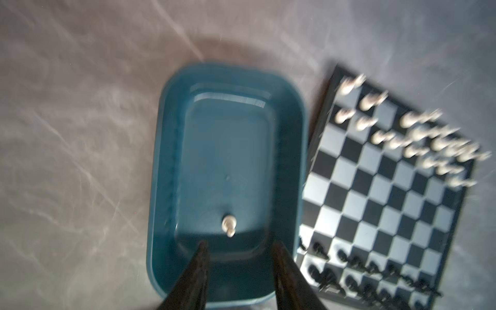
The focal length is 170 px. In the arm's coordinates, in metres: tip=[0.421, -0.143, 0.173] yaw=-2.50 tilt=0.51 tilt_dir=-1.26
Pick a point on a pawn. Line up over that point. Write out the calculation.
Pawn: at (350, 83)
Going straight down, the gripper lands at: (220, 191)
Error right in the picture: about 0.190 m
Error up in the picture: about 0.148 m
Picture right, in the arm's axes = (cos(yaw), sin(yaw)) = (cos(-2.50), sin(-2.50)) = (-0.801, -0.598)
Picture up, in the arm's axes = (-sin(yaw), cos(yaw)) = (0.598, -0.801)
Move = error right * picture right + error up * picture up = 0.190 * (-0.801, -0.598) + 0.148 * (0.598, -0.801) = (-0.064, -0.232) m
Target = tip + move = (0.421, -0.143) + (-0.064, -0.232) = (0.357, -0.375) m
Distance to move = sqrt((-0.064)^2 + (-0.232)^2) = 0.241 m
Lined up to begin with (within 0.02 m)? 0.241 >= 0.02, so no
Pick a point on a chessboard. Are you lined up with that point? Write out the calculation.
Chessboard: at (381, 207)
Going straight down, the gripper lands at: (220, 191)
Error right in the picture: about 0.257 m
Error up in the picture: about -0.030 m
Picture right, in the arm's axes = (cos(yaw), sin(yaw)) = (cos(-2.50), sin(-2.50)) = (-0.801, -0.598)
Picture up, in the arm's axes = (-sin(yaw), cos(yaw)) = (0.598, -0.801)
Move = error right * picture right + error up * picture up = 0.257 * (-0.801, -0.598) + (-0.030) * (0.598, -0.801) = (-0.224, -0.130) m
Target = tip + move = (0.421, -0.143) + (-0.224, -0.130) = (0.197, -0.273) m
Distance to move = sqrt((-0.224)^2 + (-0.130)^2) = 0.259 m
Lined up (within 0.02 m)? 0.259 >= 0.02, so no
